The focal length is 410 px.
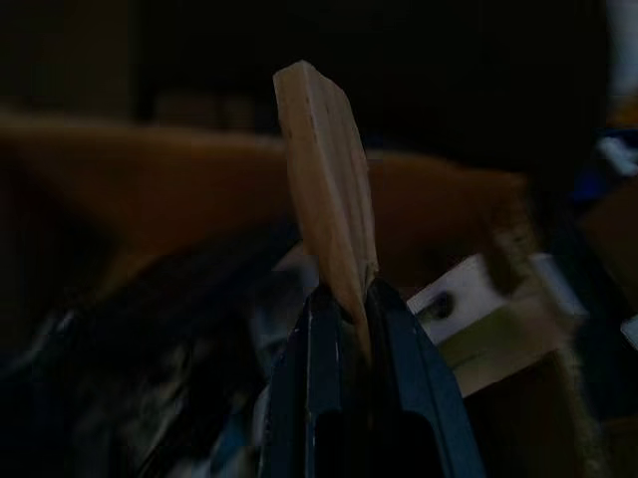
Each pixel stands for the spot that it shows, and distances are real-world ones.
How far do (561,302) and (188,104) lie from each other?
345mm

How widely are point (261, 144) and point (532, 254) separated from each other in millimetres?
209

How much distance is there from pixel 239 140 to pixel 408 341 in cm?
26.0

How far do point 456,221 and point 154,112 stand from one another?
11.96 inches

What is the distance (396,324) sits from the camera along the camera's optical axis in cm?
8.0

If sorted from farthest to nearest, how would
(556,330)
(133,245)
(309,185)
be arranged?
(133,245)
(556,330)
(309,185)

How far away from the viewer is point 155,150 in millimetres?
319

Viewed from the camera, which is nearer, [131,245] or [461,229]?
[461,229]

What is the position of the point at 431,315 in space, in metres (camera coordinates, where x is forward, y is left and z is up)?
(0.297, -0.082, -0.060)

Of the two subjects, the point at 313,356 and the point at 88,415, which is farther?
the point at 88,415

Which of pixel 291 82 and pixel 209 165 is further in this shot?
pixel 209 165

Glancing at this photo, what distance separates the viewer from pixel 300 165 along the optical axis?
104 mm

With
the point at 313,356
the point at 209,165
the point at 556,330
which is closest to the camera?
the point at 313,356

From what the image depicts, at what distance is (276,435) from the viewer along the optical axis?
0.064m

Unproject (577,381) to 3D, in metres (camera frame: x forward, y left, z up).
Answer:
(0.228, -0.146, -0.084)

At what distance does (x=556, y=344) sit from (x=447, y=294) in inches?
3.17

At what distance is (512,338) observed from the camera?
25.2 centimetres

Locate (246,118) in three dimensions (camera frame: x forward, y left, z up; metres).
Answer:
(0.371, 0.066, 0.106)

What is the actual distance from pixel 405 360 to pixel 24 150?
38.3 cm

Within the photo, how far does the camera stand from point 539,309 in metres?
0.251

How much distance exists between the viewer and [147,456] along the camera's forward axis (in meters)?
0.304

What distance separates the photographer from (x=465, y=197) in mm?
315

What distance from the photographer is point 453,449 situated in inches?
2.45
